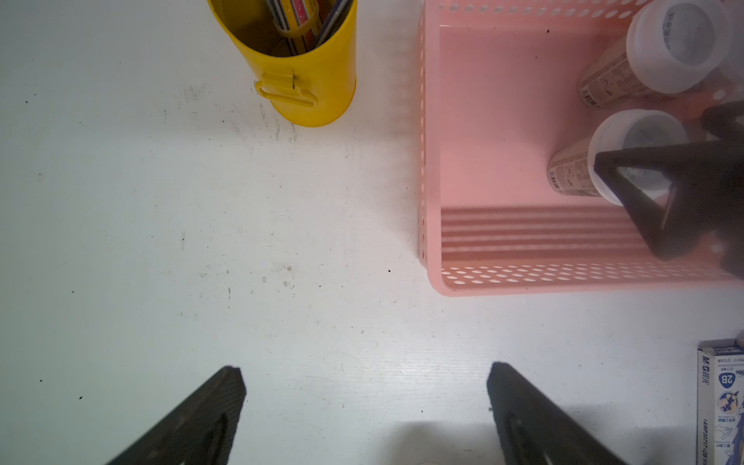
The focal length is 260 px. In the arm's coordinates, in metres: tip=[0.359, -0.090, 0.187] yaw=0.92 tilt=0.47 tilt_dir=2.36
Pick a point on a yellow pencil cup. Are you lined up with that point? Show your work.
Yellow pencil cup: at (297, 80)
Going straight down, the gripper lands at: (357, 280)
Error right in the image ≈ -0.040 m
Error up in the image ≈ 0.142 m
Image right, in the arm's axes = (cos(yaw), sin(yaw)) = (cos(0.92), sin(0.92)) = (0.606, 0.796)
Image up, in the arm's axes = (-sin(yaw), cos(yaw)) = (-0.796, 0.606)
Move = error right * image right + error up * image up = -0.040 * (0.606, 0.796) + 0.142 * (-0.796, 0.606) = (-0.137, 0.054) m
New position = tip + move = (0.359, -0.090) + (-0.137, 0.054) = (0.222, -0.036) m
Distance to move = sqrt((-0.137)^2 + 0.054^2) = 0.147 m
Lined up (within 0.02 m)? 0.147 >= 0.02, so no
